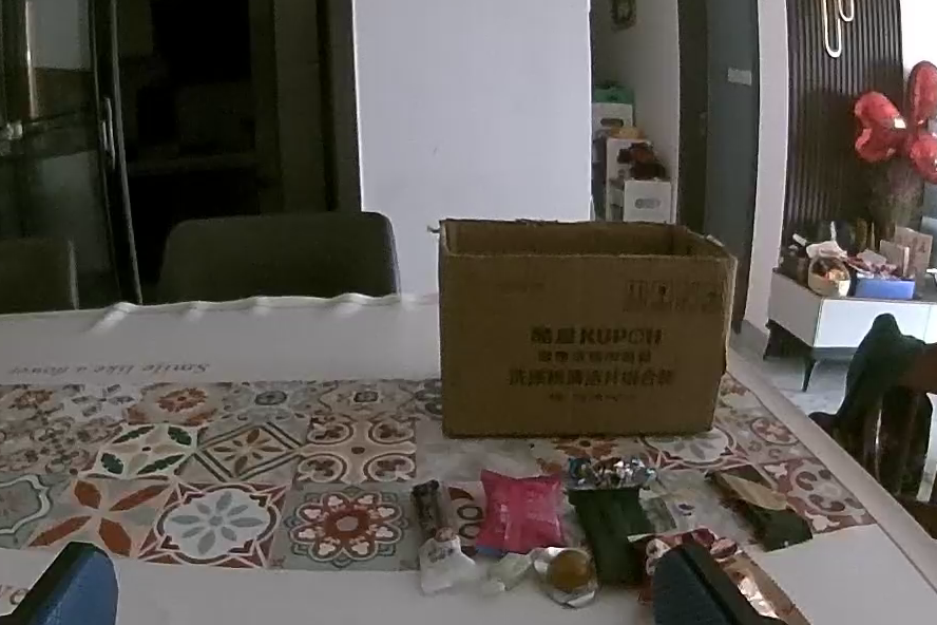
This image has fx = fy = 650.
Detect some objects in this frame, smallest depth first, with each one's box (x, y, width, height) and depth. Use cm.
1. round brown candy: [548, 548, 46, 45]; 34.8 cm
2. brown cardboard box: [439, 220, 296, 216]; 47.4 cm
3. dark grey chair: [159, 212, 240, 90]; 96.6 cm
4. red balloon: [854, 92, 55, 71]; 197.2 cm
5. brown cardboard box: [892, 225, 41, 53]; 201.0 cm

